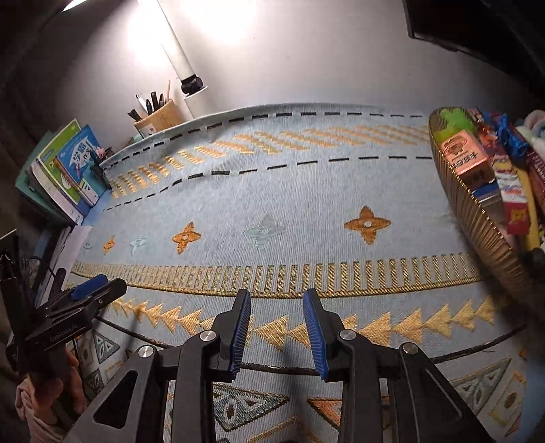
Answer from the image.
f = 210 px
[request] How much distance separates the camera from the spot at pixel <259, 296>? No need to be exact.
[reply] roughly 17 cm
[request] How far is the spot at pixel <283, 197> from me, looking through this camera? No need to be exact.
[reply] roughly 23 cm
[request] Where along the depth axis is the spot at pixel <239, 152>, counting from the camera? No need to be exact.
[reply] roughly 28 cm
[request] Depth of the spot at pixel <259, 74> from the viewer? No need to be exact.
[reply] roughly 28 cm
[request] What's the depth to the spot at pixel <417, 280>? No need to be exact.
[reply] roughly 14 cm
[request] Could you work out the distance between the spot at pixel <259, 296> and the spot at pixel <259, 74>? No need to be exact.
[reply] roughly 36 cm
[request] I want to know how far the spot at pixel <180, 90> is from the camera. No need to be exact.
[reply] roughly 31 cm
